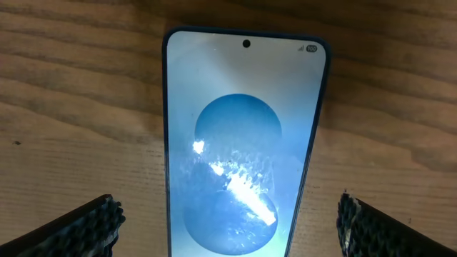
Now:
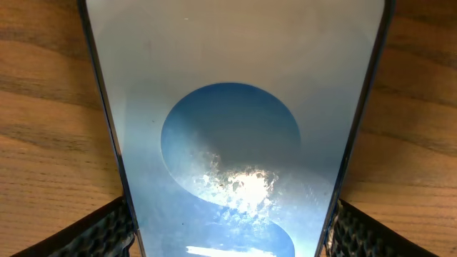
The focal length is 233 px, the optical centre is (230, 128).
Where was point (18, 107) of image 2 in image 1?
[111, 114]
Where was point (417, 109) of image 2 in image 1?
[361, 113]
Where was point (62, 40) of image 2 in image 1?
[144, 74]
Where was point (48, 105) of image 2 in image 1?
[129, 113]
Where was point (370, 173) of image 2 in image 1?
[338, 158]
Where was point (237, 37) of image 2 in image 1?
[246, 71]
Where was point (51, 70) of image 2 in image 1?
[135, 91]
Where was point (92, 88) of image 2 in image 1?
[158, 101]
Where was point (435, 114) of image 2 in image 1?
[373, 116]
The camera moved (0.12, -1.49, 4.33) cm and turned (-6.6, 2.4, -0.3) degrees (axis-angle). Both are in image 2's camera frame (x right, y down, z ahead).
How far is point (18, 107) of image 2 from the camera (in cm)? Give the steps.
In image 1: (111, 114)
Lens distortion: small
Without the rotation = (111, 114) rotated by (6.6, -2.4, 0.3) degrees = (97, 85)
Parallax in x = 97 - 18 = 79 px
Pixels from centre = 97 - 230 = -133 px
Depth = (focal length · move right - pixels from centre · move ahead) / parallax = (233 · 0.12 - (-133) · 4.33) / 79 = (27.96 - (-575.89)) / 79 = 603.85 / 79 = 7.6 cm
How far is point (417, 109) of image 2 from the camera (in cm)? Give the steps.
In image 1: (361, 113)
Lens distortion: small
Without the rotation = (361, 113) rotated by (6.6, -2.4, 0.3) degrees = (350, 87)
Parallax in x = 350 - 417 = -67 px
Pixels from centre = 350 - 230 = 120 px
Depth = (focal length · move right - pixels from centre · move ahead) / parallax = (233 · 0.12 - 120 · 4.33) / (-67) = (27.96 - 519.6) / (-67) = -491.64 / (-67) = 7.3 cm
